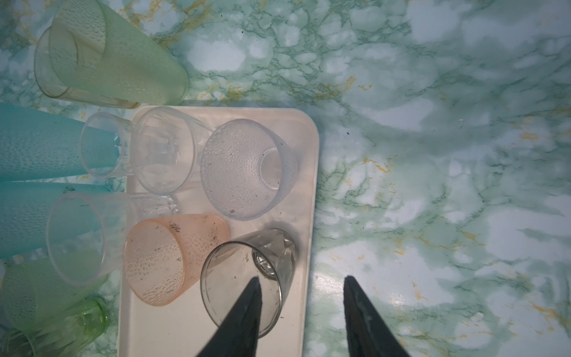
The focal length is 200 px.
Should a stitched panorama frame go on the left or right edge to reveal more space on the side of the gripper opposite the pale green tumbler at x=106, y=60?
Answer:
right
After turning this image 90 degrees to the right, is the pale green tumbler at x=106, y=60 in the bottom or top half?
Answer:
top
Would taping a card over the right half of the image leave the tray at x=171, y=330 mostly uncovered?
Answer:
yes
